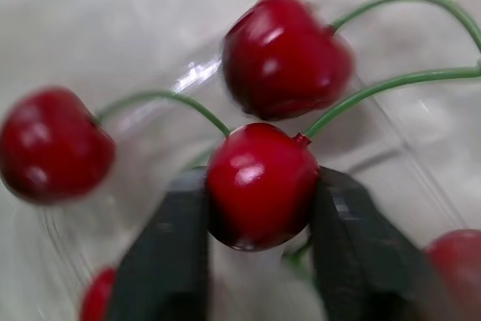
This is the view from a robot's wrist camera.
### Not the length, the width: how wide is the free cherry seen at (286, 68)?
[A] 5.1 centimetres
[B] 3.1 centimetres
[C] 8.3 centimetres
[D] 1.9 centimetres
[B] 3.1 centimetres

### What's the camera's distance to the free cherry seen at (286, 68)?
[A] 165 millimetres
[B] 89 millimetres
[B] 89 millimetres

